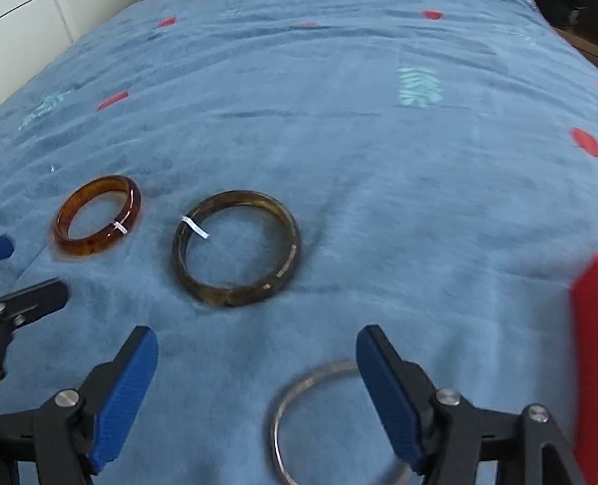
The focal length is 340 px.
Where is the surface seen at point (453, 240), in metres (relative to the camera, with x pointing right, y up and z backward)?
(0.092, 0.001, -0.187)

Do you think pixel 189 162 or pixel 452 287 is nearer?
pixel 452 287

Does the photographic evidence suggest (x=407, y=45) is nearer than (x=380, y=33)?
Yes

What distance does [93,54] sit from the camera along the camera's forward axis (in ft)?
1.685

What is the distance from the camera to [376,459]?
122 mm

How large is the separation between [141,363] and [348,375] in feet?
0.303

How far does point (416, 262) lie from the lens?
17.9 centimetres

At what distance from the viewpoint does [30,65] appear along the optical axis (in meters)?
0.812

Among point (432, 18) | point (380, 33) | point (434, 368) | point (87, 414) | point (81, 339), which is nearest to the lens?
point (87, 414)

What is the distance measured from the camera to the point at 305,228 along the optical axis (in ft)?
0.653

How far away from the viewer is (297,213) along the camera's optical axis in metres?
0.206

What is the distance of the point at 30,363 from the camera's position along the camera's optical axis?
0.155 meters

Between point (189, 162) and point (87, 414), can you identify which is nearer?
point (87, 414)

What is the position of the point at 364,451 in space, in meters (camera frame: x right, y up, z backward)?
(0.031, -0.090, -0.125)

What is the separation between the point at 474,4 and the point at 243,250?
822 millimetres

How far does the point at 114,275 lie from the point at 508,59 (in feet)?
1.757

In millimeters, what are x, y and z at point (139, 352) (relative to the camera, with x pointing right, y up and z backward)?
(-49, -35, -93)

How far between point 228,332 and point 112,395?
0.312ft

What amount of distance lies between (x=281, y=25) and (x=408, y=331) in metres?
0.483

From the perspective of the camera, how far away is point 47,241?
0.211 m

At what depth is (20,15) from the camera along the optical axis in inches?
26.70

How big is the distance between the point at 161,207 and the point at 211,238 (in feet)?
0.172

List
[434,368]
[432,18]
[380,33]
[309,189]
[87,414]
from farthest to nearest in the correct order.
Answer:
[432,18] > [380,33] > [309,189] > [434,368] > [87,414]
